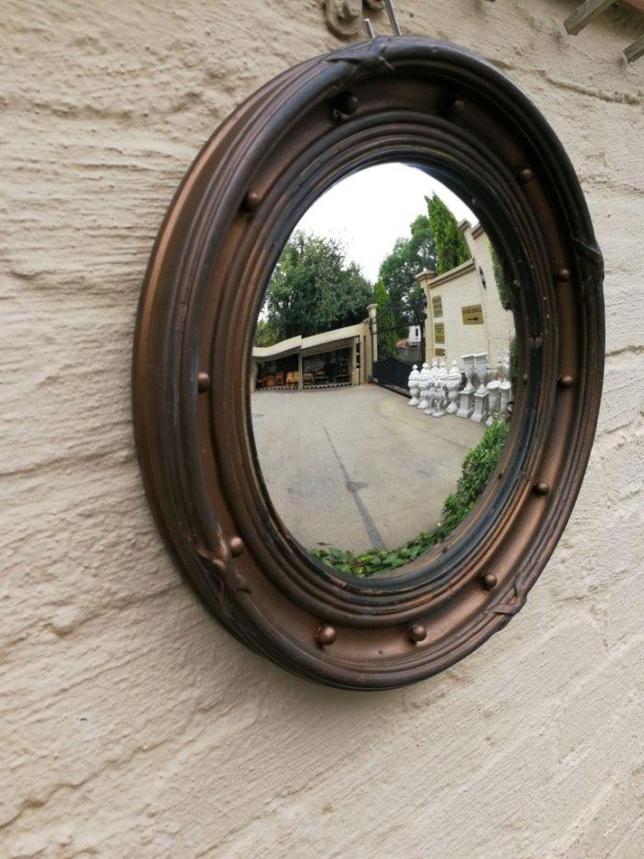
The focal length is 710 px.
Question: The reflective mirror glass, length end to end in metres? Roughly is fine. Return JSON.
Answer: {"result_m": 0.30}

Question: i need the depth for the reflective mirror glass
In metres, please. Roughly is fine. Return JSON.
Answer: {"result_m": 0.54}

